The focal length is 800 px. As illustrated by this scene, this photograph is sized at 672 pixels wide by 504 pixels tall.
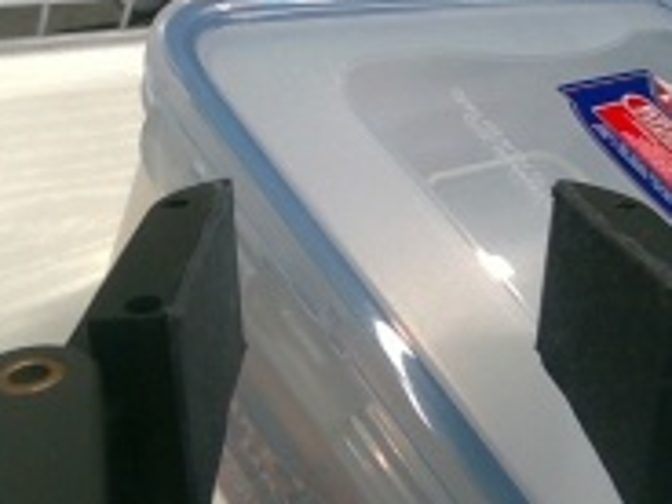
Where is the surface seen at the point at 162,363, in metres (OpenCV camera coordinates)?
(-0.017, 0.011, 0.077)

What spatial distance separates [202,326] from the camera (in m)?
0.09

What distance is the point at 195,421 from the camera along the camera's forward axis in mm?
81

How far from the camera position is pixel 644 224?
0.309ft

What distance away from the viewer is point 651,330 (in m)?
0.08

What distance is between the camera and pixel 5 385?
7.1 centimetres

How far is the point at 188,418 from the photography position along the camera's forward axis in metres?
0.08

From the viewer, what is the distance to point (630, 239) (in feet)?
0.29

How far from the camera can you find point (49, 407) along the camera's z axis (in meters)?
0.07

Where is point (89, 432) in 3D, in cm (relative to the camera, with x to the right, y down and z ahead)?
(-2.0, 1.5, 6.4)

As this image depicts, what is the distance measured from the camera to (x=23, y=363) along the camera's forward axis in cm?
7.4
